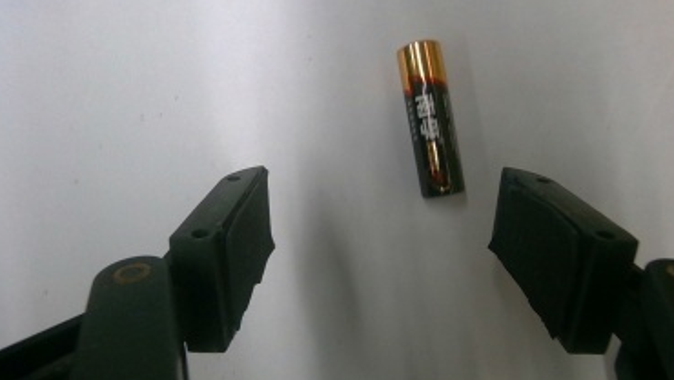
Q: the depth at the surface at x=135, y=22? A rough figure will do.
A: 13 centimeters
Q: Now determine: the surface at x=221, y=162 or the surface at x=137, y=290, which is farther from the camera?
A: the surface at x=221, y=162
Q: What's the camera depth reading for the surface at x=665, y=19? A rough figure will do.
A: 14 centimeters
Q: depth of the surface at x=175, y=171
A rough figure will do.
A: 13 centimeters
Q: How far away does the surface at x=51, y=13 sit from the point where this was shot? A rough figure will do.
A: 13 centimeters
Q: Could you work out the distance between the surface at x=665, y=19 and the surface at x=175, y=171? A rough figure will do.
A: 18 centimeters
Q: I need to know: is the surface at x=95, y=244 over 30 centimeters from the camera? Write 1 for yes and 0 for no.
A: 0
